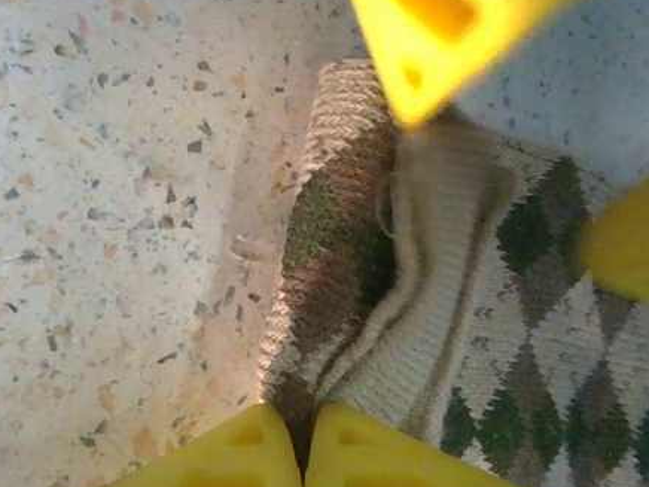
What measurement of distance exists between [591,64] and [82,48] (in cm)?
12.4

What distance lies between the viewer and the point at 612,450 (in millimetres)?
143

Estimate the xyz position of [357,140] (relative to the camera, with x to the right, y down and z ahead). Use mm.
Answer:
(6, -18, 100)

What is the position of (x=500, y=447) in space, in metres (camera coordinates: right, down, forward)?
(0.036, 0.042, 0.123)

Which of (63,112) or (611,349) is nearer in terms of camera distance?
(63,112)

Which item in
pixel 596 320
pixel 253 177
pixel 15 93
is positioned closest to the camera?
pixel 15 93

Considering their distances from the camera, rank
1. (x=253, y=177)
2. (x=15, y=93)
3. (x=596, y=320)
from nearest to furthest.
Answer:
(x=15, y=93), (x=253, y=177), (x=596, y=320)

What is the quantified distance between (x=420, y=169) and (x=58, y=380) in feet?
0.23

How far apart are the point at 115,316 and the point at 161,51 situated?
4.2cm

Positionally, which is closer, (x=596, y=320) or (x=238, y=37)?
(x=238, y=37)

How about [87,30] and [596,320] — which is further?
[596,320]

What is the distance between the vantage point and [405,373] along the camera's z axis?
10.5 cm

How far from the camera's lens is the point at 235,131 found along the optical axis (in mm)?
97

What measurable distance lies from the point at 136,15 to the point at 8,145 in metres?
0.03

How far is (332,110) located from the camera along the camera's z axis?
10.1 cm

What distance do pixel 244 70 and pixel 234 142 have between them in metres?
0.01

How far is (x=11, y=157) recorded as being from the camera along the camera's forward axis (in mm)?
79

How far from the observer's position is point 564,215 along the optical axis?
134 millimetres

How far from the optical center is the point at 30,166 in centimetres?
8.0

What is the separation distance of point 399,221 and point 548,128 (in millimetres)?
59

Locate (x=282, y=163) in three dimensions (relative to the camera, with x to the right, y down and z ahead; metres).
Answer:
(-0.008, -0.014, 0.102)

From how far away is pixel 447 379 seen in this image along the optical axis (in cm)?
11.2

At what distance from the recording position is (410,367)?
106 millimetres
